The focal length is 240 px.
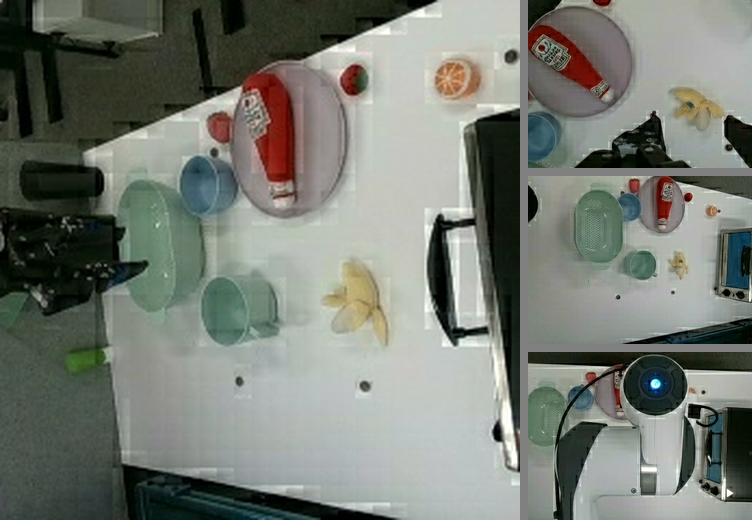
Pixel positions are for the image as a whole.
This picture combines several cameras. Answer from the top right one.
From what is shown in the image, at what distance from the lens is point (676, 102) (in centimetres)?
58.5

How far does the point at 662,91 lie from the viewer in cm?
58.4

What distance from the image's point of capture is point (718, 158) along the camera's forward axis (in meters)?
0.58

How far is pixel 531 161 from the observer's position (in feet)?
1.81

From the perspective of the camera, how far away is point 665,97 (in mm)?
584

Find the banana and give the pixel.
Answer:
(696, 106)

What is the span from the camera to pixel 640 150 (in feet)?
0.36

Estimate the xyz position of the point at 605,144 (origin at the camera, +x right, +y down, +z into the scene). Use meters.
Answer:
(-0.081, 0.145, 0.588)

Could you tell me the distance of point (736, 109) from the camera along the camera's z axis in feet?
1.89

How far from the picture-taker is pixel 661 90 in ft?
1.92

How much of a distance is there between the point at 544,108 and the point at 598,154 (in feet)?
1.73

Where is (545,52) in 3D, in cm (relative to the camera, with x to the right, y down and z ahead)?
(-19.4, -6.4, 50.9)

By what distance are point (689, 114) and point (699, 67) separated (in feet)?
0.38

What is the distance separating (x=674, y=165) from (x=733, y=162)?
0.56 m

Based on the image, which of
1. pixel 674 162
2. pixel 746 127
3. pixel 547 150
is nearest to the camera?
pixel 674 162

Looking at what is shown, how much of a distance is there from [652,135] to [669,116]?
462mm

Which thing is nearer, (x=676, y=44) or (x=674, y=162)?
(x=674, y=162)
